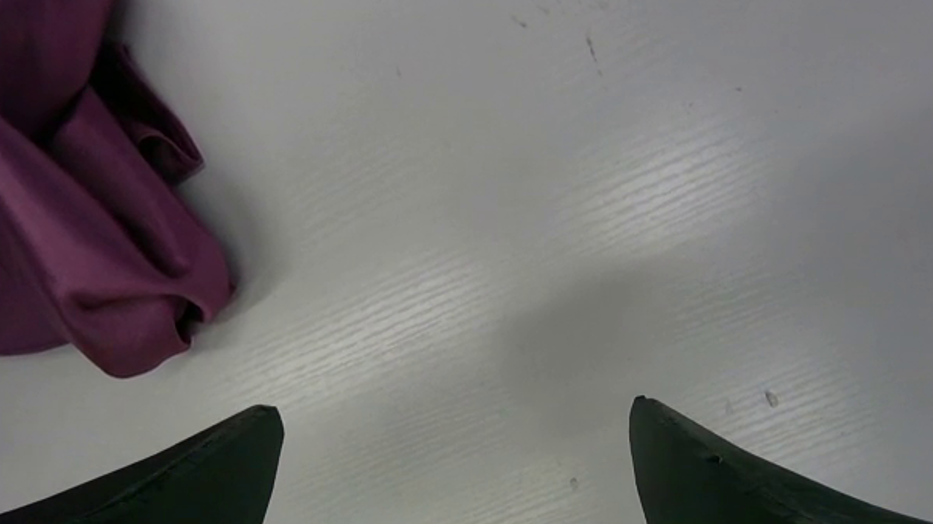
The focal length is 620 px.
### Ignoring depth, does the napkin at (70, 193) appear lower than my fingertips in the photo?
no

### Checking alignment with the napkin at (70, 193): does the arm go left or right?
left

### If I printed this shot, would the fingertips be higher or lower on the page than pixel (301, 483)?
higher

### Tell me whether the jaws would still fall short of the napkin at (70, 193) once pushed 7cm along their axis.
yes

